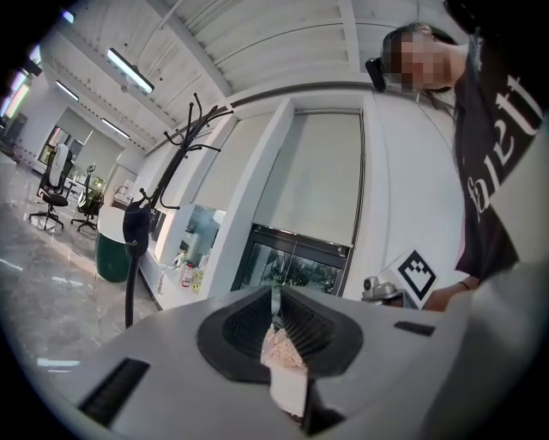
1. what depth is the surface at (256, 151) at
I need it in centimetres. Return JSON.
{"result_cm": 98.8}
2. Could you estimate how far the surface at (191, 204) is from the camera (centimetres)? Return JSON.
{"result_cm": 139.0}
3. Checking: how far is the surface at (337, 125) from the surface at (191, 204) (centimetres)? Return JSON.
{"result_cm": 184.1}
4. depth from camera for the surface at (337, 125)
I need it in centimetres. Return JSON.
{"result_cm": 106.8}
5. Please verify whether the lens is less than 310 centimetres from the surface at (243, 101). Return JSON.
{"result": true}
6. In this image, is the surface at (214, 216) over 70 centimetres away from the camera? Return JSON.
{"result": true}
